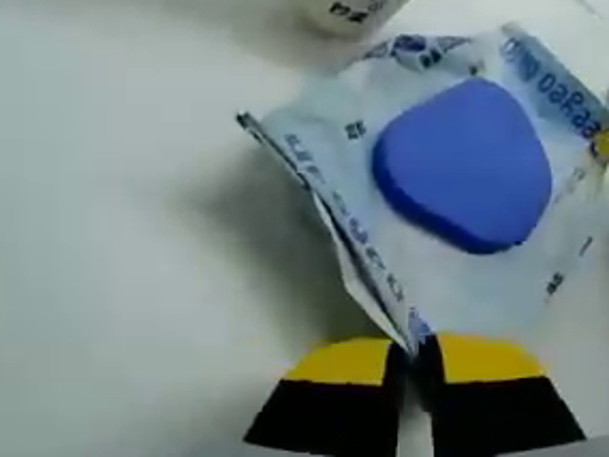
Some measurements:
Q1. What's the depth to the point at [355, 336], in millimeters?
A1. ~139 millimeters

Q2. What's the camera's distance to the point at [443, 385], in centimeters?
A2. ~8.7 centimeters

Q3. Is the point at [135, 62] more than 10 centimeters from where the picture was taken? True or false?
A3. true

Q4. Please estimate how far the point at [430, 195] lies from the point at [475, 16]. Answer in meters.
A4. ~0.183 meters

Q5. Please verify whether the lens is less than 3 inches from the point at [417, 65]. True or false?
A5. false

